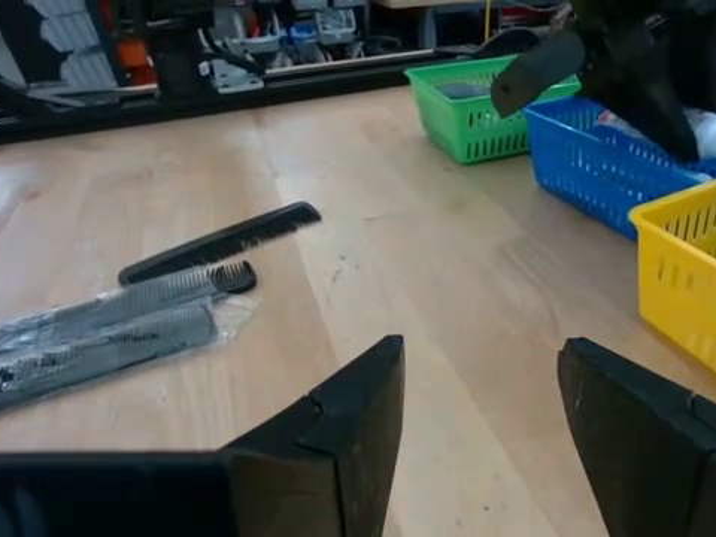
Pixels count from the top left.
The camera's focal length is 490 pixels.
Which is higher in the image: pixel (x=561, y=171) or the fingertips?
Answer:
Pixel (x=561, y=171)
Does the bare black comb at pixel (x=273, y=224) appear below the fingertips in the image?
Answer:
No
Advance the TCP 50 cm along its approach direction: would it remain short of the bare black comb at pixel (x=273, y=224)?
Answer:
No
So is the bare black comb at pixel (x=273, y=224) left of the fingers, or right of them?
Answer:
Left
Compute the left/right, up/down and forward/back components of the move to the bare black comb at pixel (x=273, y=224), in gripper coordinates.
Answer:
Left 11.7 cm, down 3.0 cm and forward 22.6 cm
